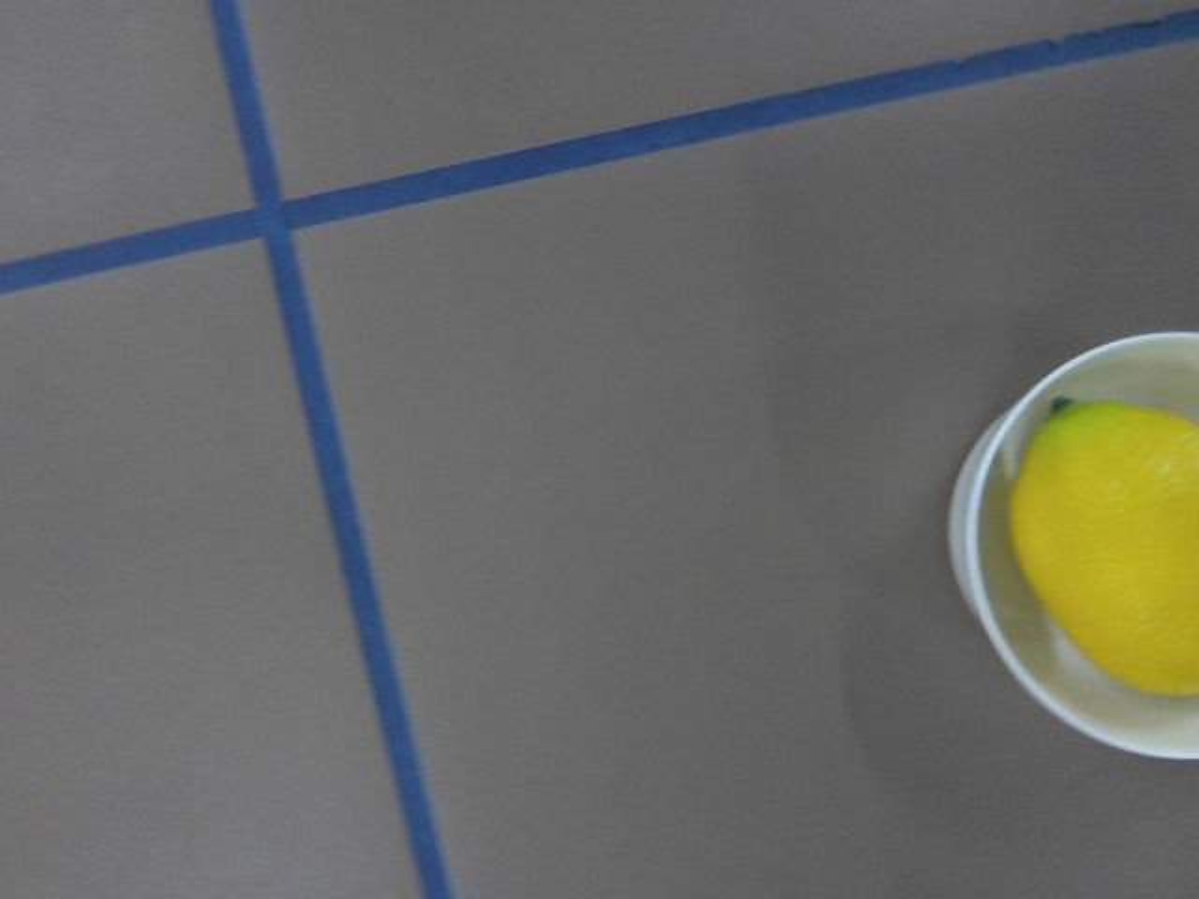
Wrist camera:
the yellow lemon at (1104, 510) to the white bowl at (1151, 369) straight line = 1.9 inches
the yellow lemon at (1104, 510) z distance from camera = 9.8 inches
